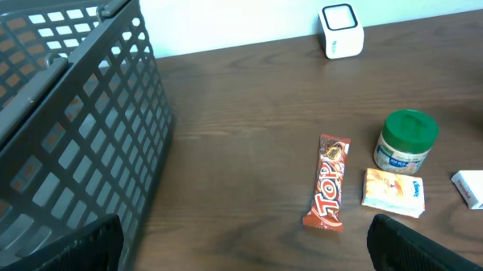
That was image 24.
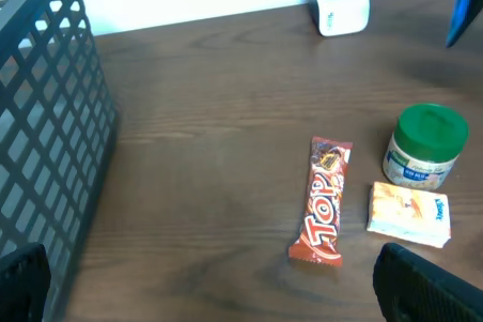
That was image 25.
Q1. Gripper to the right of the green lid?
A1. no

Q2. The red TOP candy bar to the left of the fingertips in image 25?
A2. no

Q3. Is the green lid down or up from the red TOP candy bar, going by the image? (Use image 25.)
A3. up

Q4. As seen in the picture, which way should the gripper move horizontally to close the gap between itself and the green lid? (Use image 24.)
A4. right

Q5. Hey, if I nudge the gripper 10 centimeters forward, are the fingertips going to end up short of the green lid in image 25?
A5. yes

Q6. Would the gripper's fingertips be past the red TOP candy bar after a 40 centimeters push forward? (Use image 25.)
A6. yes

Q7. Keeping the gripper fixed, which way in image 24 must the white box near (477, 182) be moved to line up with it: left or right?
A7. left

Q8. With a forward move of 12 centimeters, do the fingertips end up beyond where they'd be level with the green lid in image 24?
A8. no

